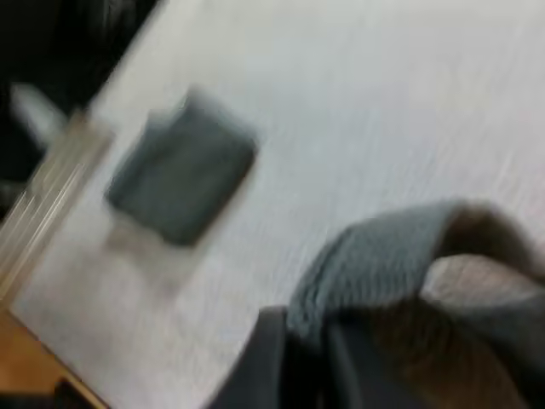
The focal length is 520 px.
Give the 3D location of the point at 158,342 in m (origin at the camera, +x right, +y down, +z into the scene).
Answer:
(-0.115, 0.125, 0.498)

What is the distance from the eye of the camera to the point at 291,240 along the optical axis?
477 mm

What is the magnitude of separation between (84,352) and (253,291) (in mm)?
198

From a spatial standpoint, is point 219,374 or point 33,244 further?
point 33,244

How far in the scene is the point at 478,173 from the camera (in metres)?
0.427

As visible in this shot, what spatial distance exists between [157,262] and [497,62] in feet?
1.226

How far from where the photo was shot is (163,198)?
1.817 ft

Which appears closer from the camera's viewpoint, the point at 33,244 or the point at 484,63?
the point at 484,63

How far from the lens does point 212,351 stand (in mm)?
467

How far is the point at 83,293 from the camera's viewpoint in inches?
22.22

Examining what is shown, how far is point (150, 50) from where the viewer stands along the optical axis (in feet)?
2.208

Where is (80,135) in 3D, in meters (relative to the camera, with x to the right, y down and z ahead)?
(-0.254, -0.100, 0.670)

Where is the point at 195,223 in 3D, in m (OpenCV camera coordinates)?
(-0.084, 0.011, 0.524)

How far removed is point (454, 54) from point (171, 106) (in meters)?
0.321

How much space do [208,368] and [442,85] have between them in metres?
0.329

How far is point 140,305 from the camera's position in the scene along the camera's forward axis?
52.7cm

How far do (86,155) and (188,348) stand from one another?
0.303 metres

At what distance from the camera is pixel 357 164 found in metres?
0.479

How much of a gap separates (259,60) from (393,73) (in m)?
0.162

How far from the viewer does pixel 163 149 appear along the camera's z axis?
0.578 metres
